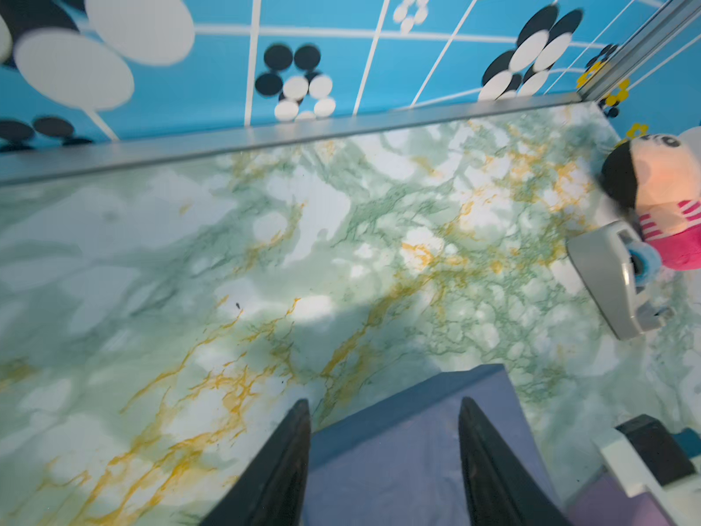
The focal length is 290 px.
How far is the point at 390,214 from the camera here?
282 mm

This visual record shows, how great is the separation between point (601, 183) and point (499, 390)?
403mm

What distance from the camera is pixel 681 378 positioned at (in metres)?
0.310

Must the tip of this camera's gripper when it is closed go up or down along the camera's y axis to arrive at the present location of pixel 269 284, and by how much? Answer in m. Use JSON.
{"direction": "up", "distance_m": 0.031}

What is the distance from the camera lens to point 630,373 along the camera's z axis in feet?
0.964

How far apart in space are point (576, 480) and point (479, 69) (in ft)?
1.405

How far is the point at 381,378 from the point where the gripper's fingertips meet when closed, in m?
0.142

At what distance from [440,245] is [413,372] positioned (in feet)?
0.382

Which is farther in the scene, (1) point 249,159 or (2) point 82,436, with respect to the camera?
(1) point 249,159

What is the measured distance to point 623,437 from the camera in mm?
191

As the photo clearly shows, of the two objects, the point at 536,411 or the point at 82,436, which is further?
the point at 536,411

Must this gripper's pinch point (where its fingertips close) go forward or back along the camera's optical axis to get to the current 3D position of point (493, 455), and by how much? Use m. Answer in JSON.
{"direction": "back", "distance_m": 0.028}

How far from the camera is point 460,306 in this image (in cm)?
26.9

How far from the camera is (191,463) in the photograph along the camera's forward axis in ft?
0.632

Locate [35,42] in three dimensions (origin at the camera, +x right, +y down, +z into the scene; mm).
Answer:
(-187, -124, 193)

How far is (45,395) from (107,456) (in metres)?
0.046

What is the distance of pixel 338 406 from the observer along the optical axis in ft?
0.720

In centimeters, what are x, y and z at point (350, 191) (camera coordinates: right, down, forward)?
(0.2, -6.5, 27.9)

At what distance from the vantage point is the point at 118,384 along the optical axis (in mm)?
196

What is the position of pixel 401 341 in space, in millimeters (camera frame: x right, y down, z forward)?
(45, 60, 245)

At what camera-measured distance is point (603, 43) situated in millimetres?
404

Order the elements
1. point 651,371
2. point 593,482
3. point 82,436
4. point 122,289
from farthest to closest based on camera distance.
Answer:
point 651,371 > point 593,482 > point 122,289 > point 82,436

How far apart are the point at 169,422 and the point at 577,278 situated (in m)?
0.399

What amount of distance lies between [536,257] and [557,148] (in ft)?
0.632

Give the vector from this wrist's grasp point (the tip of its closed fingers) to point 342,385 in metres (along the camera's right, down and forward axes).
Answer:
(-0.014, 0.038, 0.128)

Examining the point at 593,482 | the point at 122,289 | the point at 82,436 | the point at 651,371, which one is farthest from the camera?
the point at 651,371
